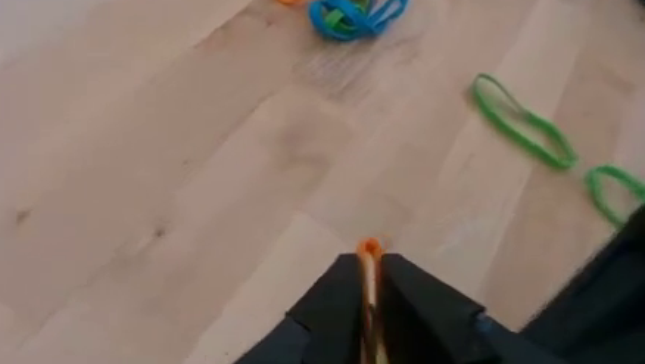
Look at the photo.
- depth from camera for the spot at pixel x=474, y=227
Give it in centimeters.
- ~24.4 centimeters.
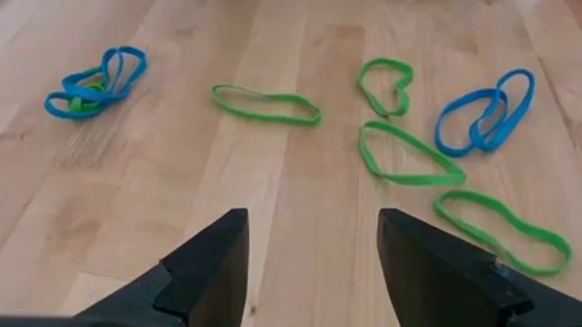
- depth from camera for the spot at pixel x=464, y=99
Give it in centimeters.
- ~30.7 centimeters.
